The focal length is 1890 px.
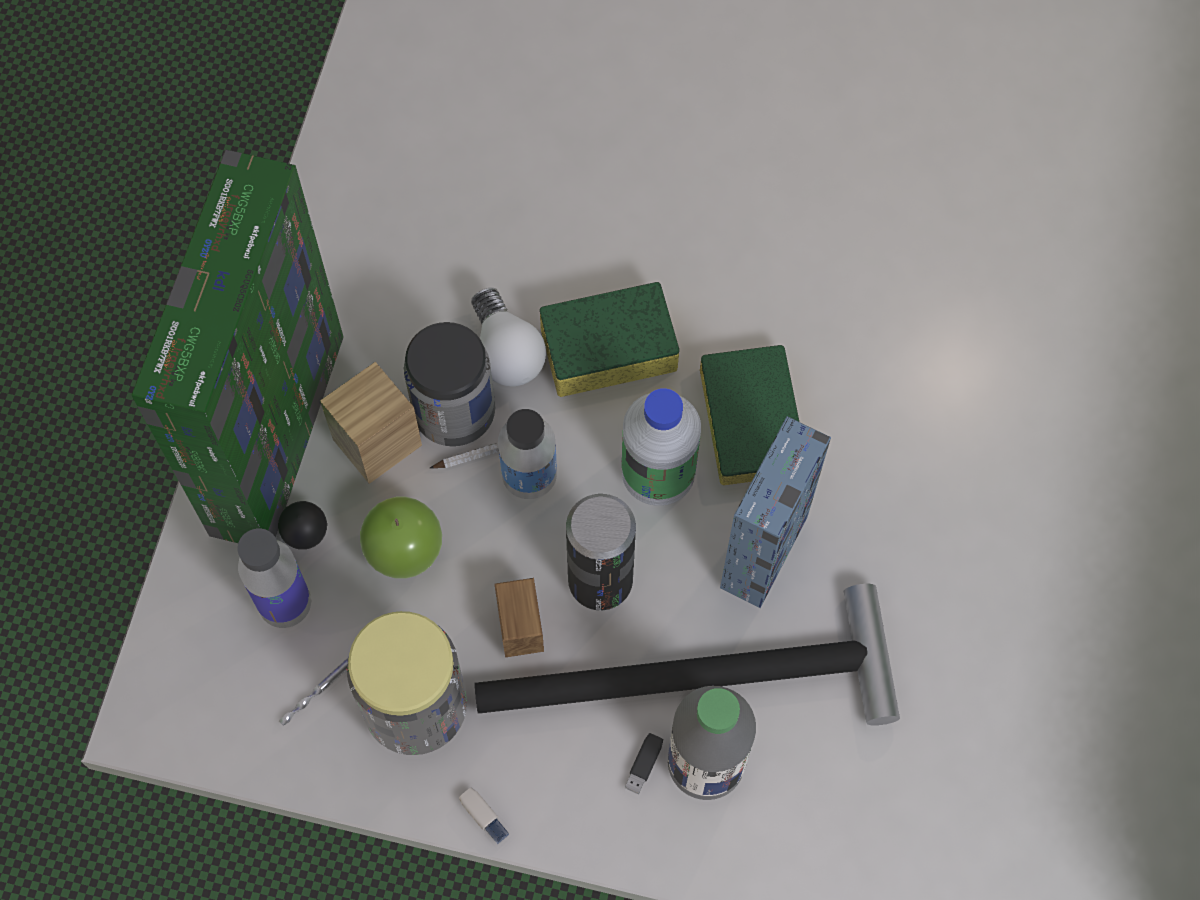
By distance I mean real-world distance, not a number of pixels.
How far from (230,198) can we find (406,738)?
1.394 feet

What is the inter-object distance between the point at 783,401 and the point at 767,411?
16 millimetres

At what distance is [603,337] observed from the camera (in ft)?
5.212

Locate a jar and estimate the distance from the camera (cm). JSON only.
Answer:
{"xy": [450, 384], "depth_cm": 149.9}

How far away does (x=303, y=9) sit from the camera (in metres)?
2.603

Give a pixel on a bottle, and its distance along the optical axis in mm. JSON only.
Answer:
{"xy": [527, 455], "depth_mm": 1504}

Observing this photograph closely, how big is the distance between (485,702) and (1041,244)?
0.640 m

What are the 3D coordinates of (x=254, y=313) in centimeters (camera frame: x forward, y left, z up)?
(135.6, 24.8, 9.8)

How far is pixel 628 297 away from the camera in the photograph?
1.603m

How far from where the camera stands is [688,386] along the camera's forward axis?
63.64 inches

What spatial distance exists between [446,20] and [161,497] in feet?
2.721

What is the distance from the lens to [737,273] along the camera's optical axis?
1659 millimetres

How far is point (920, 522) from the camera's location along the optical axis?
5.149 feet

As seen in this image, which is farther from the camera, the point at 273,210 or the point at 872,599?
the point at 872,599

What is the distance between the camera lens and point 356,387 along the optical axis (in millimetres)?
1526

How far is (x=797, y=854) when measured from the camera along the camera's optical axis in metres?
1.464

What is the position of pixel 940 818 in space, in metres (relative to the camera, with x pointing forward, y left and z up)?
(1.475, -0.266, -0.288)

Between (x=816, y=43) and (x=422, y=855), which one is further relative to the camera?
(x=422, y=855)

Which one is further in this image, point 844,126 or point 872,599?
point 844,126
